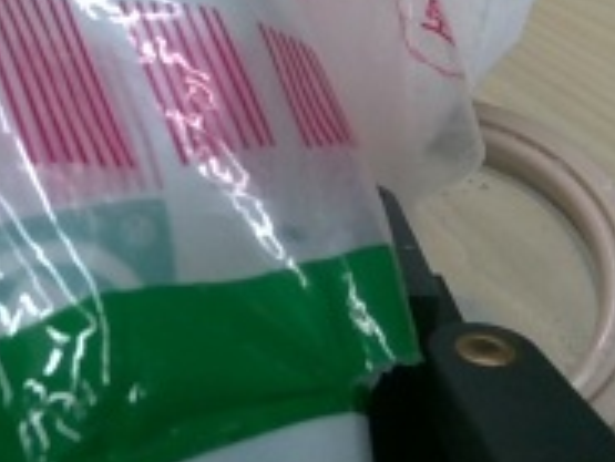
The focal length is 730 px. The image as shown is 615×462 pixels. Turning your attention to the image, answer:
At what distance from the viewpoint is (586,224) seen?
0.430 feet

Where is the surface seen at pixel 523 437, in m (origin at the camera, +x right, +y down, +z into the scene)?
(0.018, 0.017, 0.062)

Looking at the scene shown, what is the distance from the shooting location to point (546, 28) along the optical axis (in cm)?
29.7

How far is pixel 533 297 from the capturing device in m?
0.23

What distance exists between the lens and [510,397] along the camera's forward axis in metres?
0.07

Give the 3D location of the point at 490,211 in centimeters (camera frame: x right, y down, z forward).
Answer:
(6.0, -0.7, 24.5)

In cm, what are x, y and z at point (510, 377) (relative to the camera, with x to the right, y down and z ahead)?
(1.9, 1.4, 7.1)

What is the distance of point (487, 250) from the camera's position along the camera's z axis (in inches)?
9.28

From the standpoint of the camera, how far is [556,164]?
0.420 ft

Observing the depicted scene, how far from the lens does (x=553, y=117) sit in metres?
0.27

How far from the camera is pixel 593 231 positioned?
130 millimetres

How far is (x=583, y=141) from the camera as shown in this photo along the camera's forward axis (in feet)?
0.85
